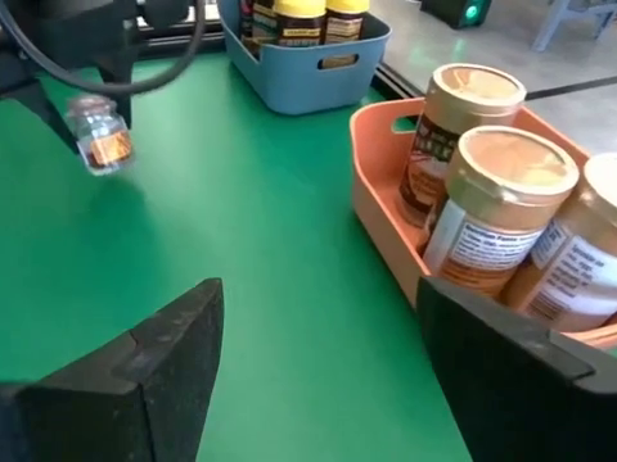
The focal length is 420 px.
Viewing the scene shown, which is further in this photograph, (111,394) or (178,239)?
(178,239)

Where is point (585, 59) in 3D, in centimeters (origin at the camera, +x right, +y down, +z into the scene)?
(193.6, -120.4, 305.4)

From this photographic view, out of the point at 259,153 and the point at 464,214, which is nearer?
the point at 464,214

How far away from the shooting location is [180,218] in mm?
328

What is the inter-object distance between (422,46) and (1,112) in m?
3.041

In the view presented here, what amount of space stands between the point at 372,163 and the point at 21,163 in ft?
1.024

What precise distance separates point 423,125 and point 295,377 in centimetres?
19.2

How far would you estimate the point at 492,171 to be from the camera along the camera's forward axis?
0.219 m

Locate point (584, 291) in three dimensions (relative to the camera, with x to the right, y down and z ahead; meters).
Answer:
(0.146, 0.032, 0.231)

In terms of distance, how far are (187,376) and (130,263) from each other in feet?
0.788

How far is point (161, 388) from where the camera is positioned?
6.3cm

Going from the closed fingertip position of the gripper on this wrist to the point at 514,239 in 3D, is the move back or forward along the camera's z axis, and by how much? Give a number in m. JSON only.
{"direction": "forward", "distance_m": 0.118}

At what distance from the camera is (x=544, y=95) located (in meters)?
2.593

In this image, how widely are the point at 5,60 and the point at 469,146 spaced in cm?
28.1

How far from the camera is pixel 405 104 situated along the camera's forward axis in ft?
1.099

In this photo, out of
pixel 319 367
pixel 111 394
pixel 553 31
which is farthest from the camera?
pixel 553 31

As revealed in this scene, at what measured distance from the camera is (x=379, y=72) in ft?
1.676

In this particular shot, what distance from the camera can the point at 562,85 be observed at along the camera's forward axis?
106.87 inches

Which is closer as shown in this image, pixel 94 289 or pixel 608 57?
pixel 94 289

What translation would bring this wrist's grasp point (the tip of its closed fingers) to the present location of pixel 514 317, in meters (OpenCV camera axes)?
(0.038, -0.002, -0.026)

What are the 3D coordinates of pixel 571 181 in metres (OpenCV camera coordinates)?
(0.129, -0.024, 0.214)

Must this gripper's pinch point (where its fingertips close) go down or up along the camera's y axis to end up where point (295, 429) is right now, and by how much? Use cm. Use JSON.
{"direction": "down", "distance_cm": 8.9}

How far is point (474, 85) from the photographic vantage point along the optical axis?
0.285 metres

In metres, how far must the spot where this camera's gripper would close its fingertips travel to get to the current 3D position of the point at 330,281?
0.192

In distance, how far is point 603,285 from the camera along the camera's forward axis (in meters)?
0.224

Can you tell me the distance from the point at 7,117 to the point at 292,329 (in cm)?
37.6

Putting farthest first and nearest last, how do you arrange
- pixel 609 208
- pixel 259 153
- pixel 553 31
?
pixel 553 31 > pixel 259 153 > pixel 609 208
